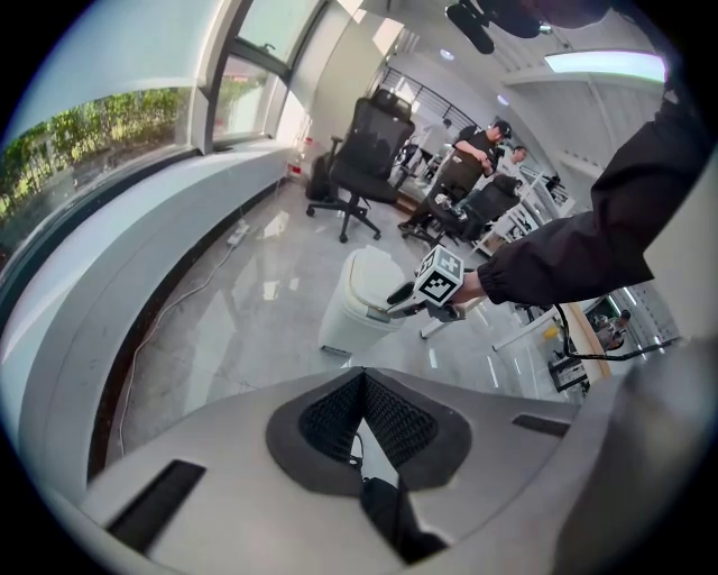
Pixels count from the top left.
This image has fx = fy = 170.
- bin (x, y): (365, 298)
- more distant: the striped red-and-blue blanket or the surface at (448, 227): can't see any striped red-and-blue blanket
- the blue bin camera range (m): no blue bin visible
